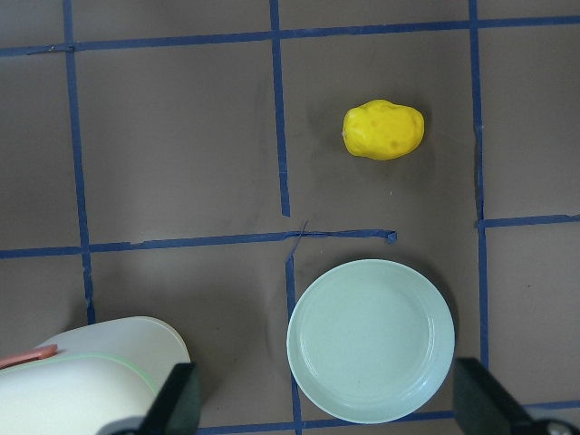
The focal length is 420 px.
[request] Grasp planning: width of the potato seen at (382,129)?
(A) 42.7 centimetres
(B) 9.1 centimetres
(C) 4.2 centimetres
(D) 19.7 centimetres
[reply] (B)
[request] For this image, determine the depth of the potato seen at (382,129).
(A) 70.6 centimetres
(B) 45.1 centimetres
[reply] (B)
